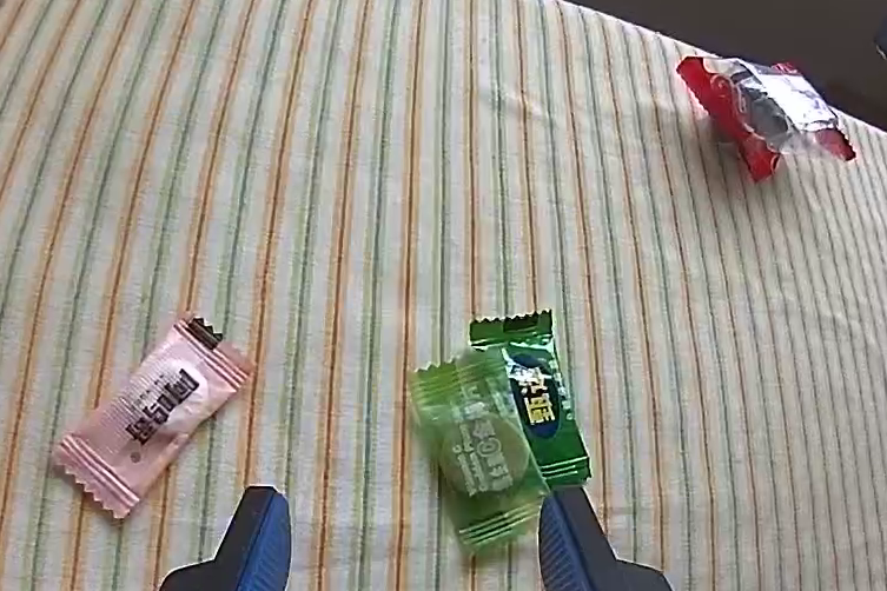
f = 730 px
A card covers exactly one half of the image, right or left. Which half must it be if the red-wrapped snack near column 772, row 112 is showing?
Left
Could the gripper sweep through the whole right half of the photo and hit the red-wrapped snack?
Yes
